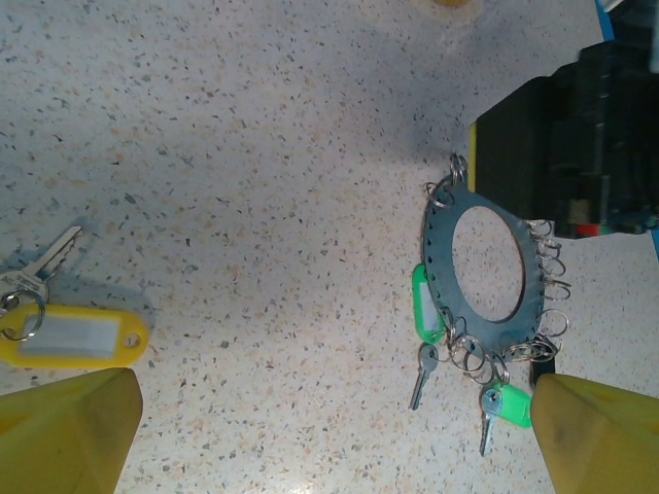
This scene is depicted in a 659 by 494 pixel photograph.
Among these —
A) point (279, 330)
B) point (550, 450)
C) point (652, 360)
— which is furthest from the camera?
point (652, 360)

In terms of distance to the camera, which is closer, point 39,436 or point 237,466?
point 39,436

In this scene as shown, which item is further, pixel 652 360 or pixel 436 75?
pixel 652 360

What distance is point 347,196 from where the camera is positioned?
0.233 meters

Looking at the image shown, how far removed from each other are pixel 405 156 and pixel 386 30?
9.5cm

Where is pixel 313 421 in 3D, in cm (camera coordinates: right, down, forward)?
(-0.8, 8.5, 19.4)

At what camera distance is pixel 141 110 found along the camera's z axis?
177 millimetres

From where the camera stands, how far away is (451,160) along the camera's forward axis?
292 mm

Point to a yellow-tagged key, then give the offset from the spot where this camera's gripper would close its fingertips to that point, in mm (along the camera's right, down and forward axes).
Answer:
(73,338), offset (-95, -1, 52)

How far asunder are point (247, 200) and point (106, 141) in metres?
0.065

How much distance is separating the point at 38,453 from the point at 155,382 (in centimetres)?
10.0

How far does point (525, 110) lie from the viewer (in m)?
0.168

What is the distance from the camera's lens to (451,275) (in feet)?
0.869

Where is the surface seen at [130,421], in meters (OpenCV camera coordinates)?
(-0.046, 0.040, 0.091)

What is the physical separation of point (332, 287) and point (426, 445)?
4.26 inches

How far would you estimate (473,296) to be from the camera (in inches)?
10.92

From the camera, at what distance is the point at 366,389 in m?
0.214

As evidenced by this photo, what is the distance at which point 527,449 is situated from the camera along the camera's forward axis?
277 mm
